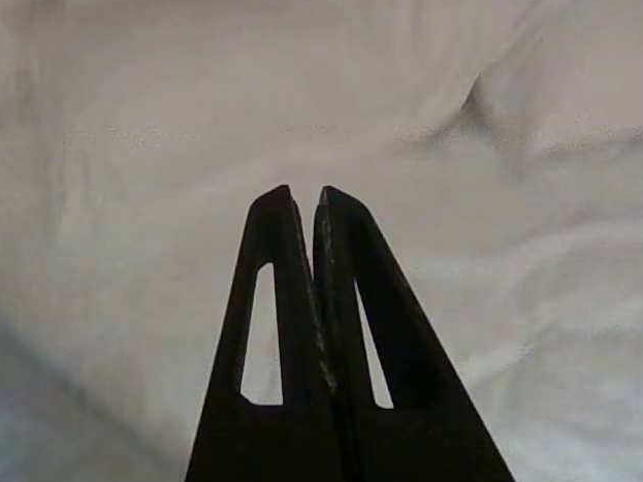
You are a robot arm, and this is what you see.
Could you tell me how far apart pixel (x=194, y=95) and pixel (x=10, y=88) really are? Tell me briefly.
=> roughly 34.1 cm
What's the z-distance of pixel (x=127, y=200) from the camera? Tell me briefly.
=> 86.2 cm from the camera.
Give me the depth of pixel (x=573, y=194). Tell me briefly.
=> 90.5 cm, roughly.
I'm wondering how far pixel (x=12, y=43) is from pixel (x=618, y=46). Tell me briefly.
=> Approximately 85.8 cm.
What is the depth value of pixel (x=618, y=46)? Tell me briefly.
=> Pixel (x=618, y=46) sits about 92.5 cm away.
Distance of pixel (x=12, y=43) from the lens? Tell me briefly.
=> It's about 96.1 cm away.
